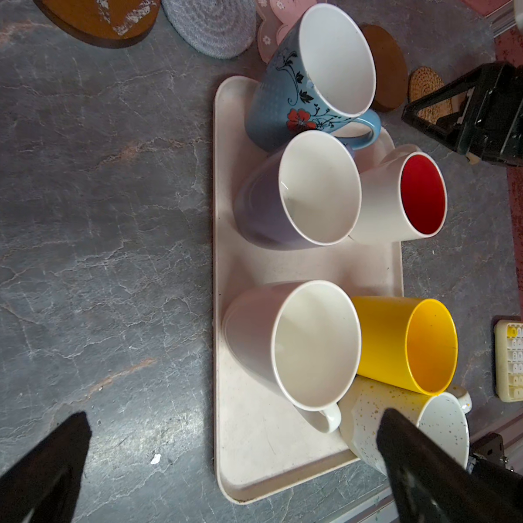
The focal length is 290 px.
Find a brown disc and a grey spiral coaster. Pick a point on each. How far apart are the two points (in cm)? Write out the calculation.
Brown disc: pixel (389, 60), depth ≈ 41.8 cm
Grey spiral coaster: pixel (215, 24), depth ≈ 29.5 cm
Gap in the image plane ≈ 24.5 cm
Depth gap = 41.8 - 29.5 = 12.3 cm
Straight-line distance = sqrt(gap in the image plane^2 + depth gap^2) = sqrt(24.5^2 + 12.3^2) = 27.4 cm
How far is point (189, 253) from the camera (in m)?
0.27
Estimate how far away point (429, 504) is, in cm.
7.5
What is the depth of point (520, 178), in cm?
61.4
